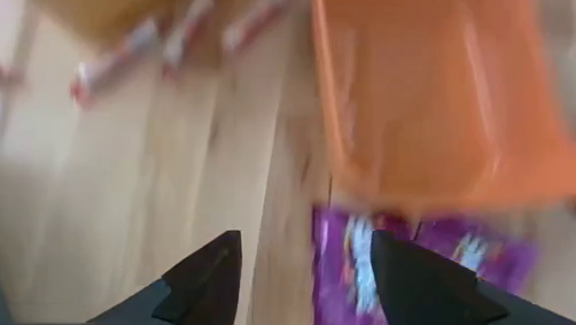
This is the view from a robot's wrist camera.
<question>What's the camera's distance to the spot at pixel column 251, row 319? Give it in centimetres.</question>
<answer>22.8 cm</answer>
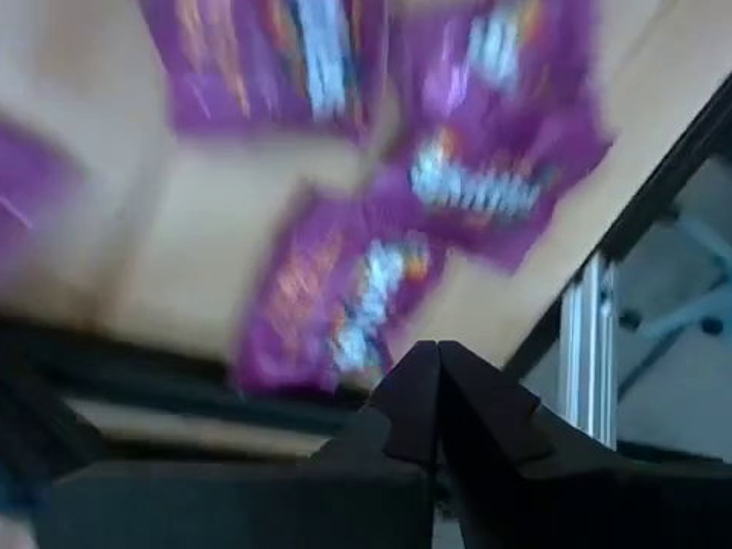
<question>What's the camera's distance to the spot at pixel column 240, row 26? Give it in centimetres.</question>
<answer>15.5 cm</answer>
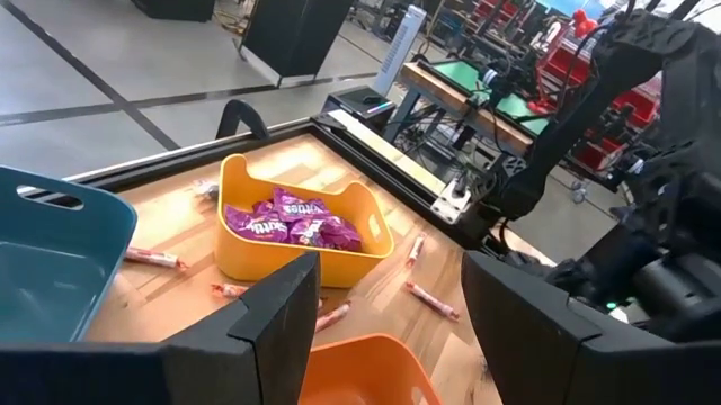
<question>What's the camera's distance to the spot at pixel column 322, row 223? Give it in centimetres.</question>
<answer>43.2 cm</answer>
